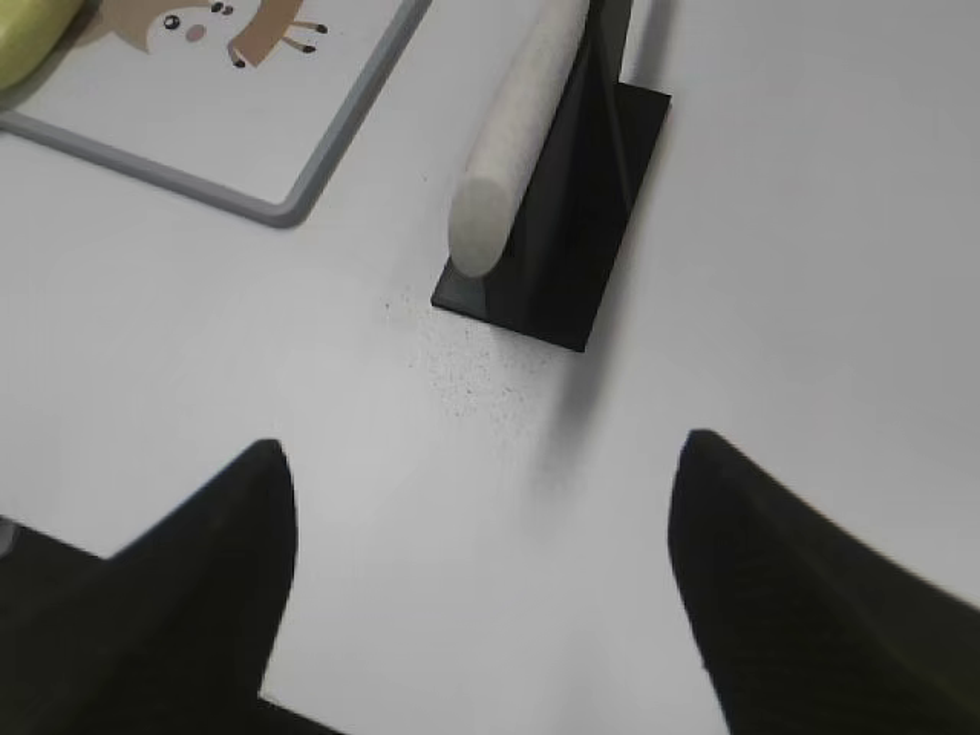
### How far ahead, along the approach direction, is the stand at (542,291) from the gripper fingers, in millimeters? Just the number.
237

### How much should the end effector move right or left, up or down, and forward or back to get to the board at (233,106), in millimeters?
left: 130, up: 19, forward: 327

### How much left-right adjustment before the fingers are lined up with the stand, in millimeters?
right: 32

